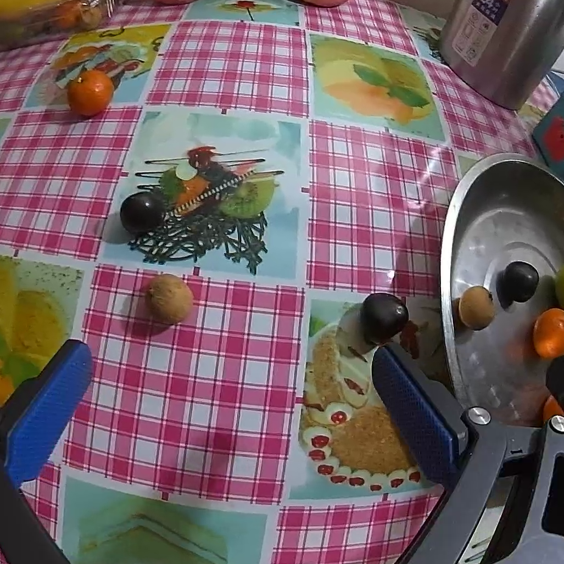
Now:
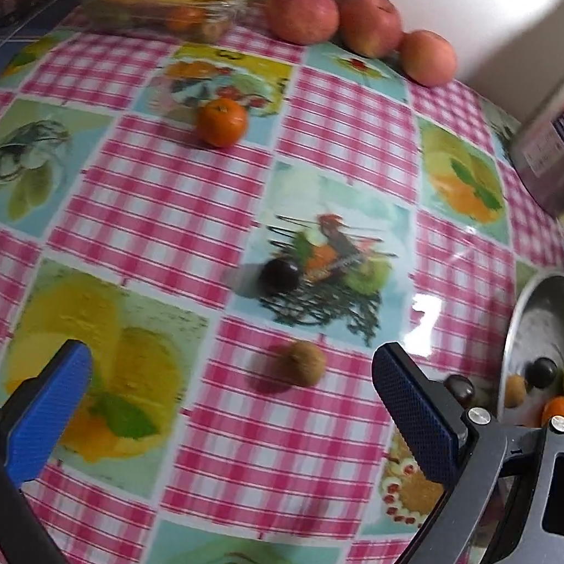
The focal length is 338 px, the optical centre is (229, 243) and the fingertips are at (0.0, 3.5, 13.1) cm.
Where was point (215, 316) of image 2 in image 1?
[89, 266]
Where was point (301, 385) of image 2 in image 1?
[177, 323]
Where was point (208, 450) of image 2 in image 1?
[95, 401]
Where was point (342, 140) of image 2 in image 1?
[218, 75]
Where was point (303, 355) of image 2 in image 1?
[158, 287]
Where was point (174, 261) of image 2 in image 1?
[54, 225]
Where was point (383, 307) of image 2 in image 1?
[269, 229]
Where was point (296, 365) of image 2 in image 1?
[152, 300]
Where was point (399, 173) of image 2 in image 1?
[285, 90]
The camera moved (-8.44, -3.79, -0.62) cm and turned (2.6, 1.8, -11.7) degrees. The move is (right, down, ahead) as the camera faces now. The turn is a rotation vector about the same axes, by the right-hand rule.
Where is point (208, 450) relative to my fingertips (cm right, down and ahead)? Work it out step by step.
In image 1: (95, 401)
Lens distortion: too large to triangulate
Estimated depth ≈ 16.2 cm
Right of the camera ≈ -1.1 cm
Down from the camera ≈ 11.5 cm
Offset = (right, down, depth) - fingertips = (-1.1, 11.5, 16.2) - (0.0, 3.5, 13.1) = (-1.1, 8.0, 3.1) cm
If I closed now, would that point be between the fingertips? no
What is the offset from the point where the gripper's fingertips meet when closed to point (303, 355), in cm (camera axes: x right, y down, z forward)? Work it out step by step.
In image 1: (158, 287)
Lens distortion: small
Without the rotation = (158, 287) rotated by (-2.6, -1.8, 11.7) degrees = (137, 286)
Parallax in x = 137 - 303 = -166 px
Pixels from centre = 137 - 229 = -92 px
Depth = (focal length · move right - pixels from centre · move ahead) / parallax = (338 · (-8.44) - (-92) · (-0.62)) / (-166) = (-2852.72 - 57.04) / (-166) = -2909.76 / (-166) = 17.5 cm
Right of the camera ≈ 4.1 cm
Down from the camera ≈ 6.1 cm
Offset = (right, down, depth) - fingertips = (4.1, 6.1, 17.5) - (0.0, 3.5, 13.1) = (4.1, 2.6, 4.4) cm
If I closed now, would that point be between the fingertips? no
